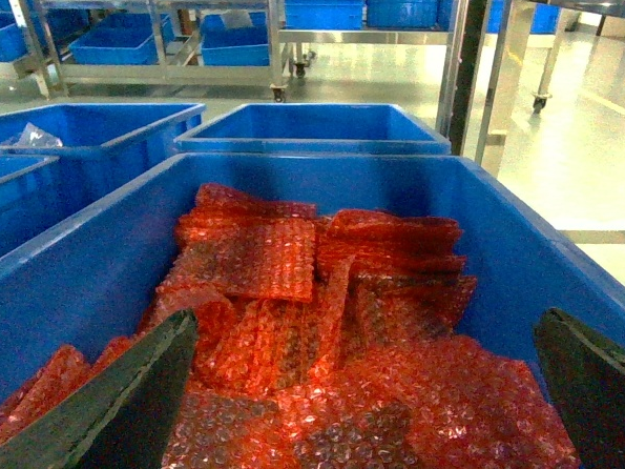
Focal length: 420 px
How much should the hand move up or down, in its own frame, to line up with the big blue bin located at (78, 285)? 11.1 cm down.
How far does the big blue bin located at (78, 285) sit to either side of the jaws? 18.2 cm to the left.
